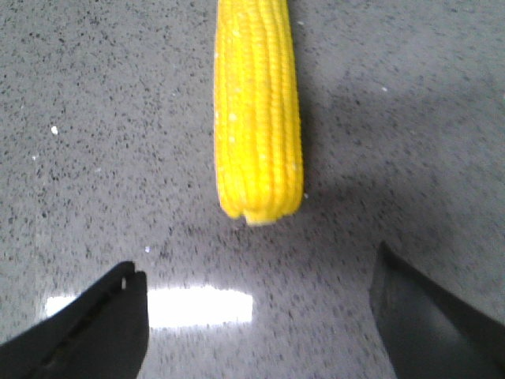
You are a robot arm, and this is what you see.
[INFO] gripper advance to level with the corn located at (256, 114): 0.113 m
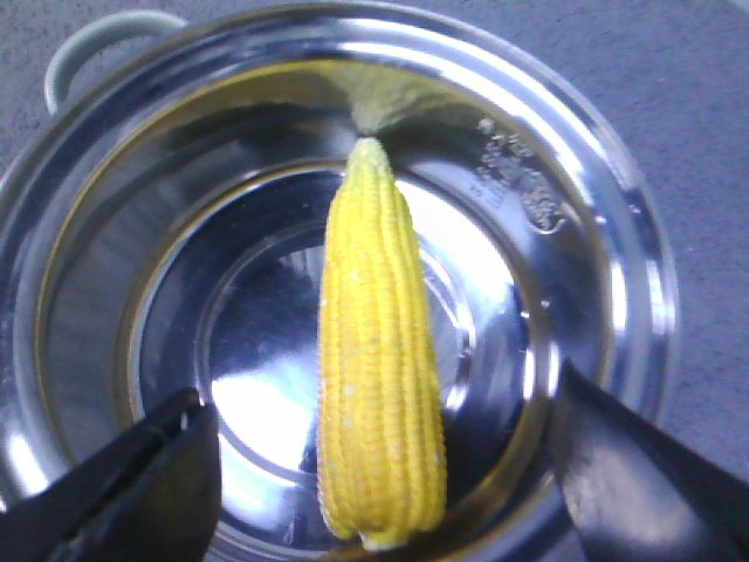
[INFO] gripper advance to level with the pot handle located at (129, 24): 0.167 m
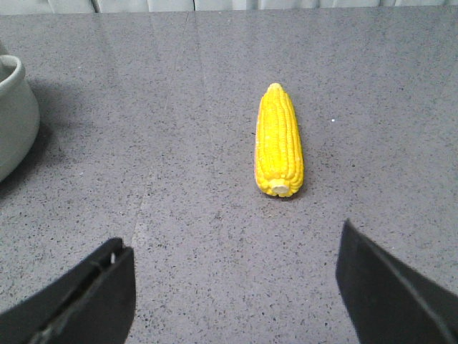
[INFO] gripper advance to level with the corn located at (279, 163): 0.237 m
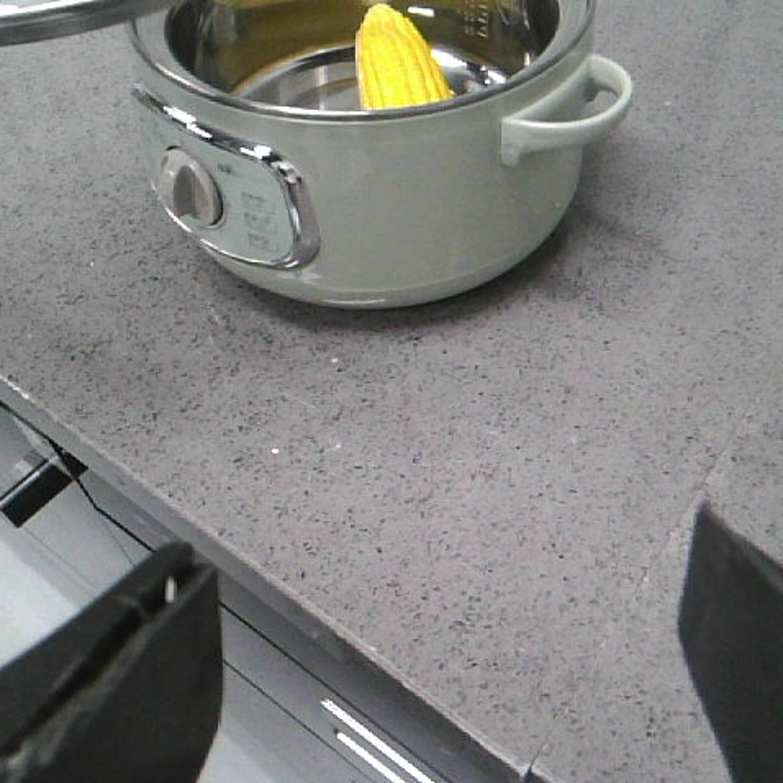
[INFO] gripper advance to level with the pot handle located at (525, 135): 0.276 m
